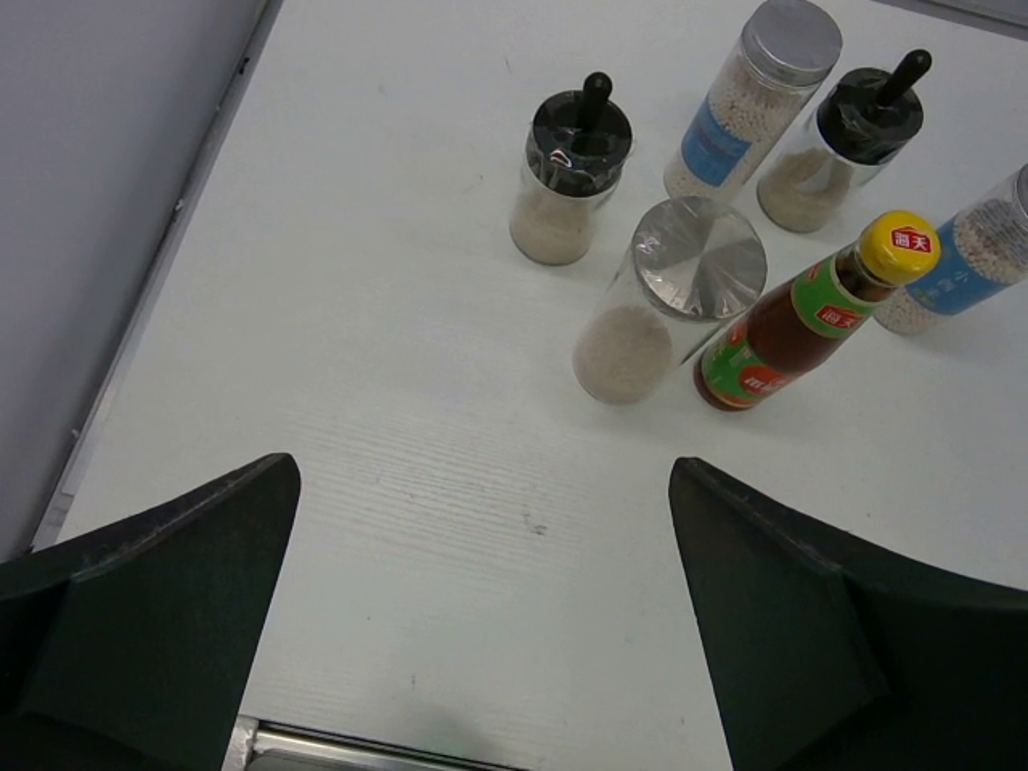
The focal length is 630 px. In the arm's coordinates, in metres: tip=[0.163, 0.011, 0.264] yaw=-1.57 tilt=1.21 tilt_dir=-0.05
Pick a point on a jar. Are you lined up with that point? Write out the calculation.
Jar: pixel (783, 57)
Going straight down, the gripper lands at: (449, 553)
Error right in the picture ≈ 0.177 m
Error up in the picture ≈ 0.266 m
Picture right, in the arm's axes = (cos(yaw), sin(yaw)) = (cos(-1.57), sin(-1.57)) = (0.001, -1.000)
Picture up, in the arm's axes = (-sin(yaw), cos(yaw)) = (1.000, 0.001)
Move = error right · picture right + error up · picture up = 0.177 · (0.001, -1.000) + 0.266 · (1.000, 0.001) = (0.266, -0.177) m
Target = tip + move = (0.163, 0.011) + (0.266, -0.177) = (0.429, -0.166) m
Distance to move = √(0.266² + (-0.177)²) = 0.320 m
Lined up (within 0.02 m)? 0.320 ≥ 0.02, so no
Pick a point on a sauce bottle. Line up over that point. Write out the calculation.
Sauce bottle: pixel (797, 325)
Going straight down, the gripper lands at: (449, 553)
Error right in the picture ≈ 0.176 m
Error up in the picture ≈ 0.110 m
Picture right, in the arm's axes = (cos(yaw), sin(yaw)) = (cos(-1.57), sin(-1.57)) = (0.001, -1.000)
Picture up, in the arm's axes = (-sin(yaw), cos(yaw)) = (1.000, 0.001)
Move = error right · picture right + error up · picture up = 0.176 · (0.001, -1.000) + 0.110 · (1.000, 0.001) = (0.110, -0.176) m
Target = tip + move = (0.163, 0.011) + (0.110, -0.176) = (0.273, -0.165) m
Distance to move = √(0.110² + (-0.176)²) = 0.208 m
Lined up already (within 0.02 m)? 0.208 ≥ 0.02, so no
